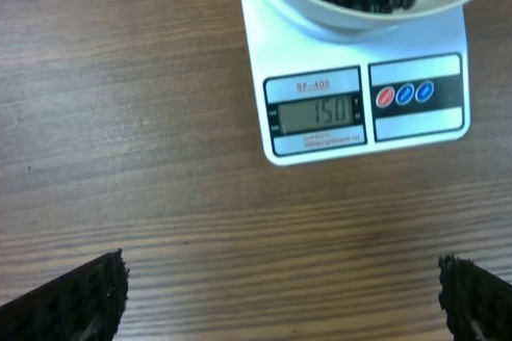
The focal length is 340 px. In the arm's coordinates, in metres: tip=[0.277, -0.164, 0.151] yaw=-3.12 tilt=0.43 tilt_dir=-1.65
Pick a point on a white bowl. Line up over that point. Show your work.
White bowl: pixel (358, 18)
Where the gripper would land: (280, 192)
Offset right in the image ≈ 0.033 m
Offset up in the image ≈ 0.094 m
Image right, in the arm's axes = (cos(yaw), sin(yaw)) = (cos(-3.12), sin(-3.12)) = (-1.000, -0.022)
Image up, in the arm's axes = (-sin(yaw), cos(yaw)) = (0.022, -1.000)
Move = offset right × image right + offset up × image up = 0.033 × (-1.000, -0.022) + 0.094 × (0.022, -1.000) = (-0.031, -0.095) m
Goal = tip + move = (0.277, -0.164) + (-0.031, -0.095) = (0.246, -0.259) m
Distance to move = √((-0.031)² + (-0.095)²) = 0.100 m
Lined up before the move (within 0.02 m)? 0.100 ≥ 0.02, so no
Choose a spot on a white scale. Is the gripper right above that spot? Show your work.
White scale: pixel (446, 123)
Where the gripper would land: (280, 192)
Offset right in the image ≈ 0.120 m
Offset up in the image ≈ 0.054 m
Image right, in the arm's axes = (cos(yaw), sin(yaw)) = (cos(-3.12), sin(-3.12)) = (-1.000, -0.022)
Image up, in the arm's axes = (-sin(yaw), cos(yaw)) = (0.022, -1.000)
Move = offset right × image right + offset up × image up = 0.120 × (-1.000, -0.022) + 0.054 × (0.022, -1.000) = (-0.119, -0.057) m
Goal = tip + move = (0.277, -0.164) + (-0.119, -0.057) = (0.158, -0.221) m
Distance to move = √((-0.119)² + (-0.057)²) = 0.132 m
Lined up (within 0.02 m)? 0.132 ≥ 0.02, so no
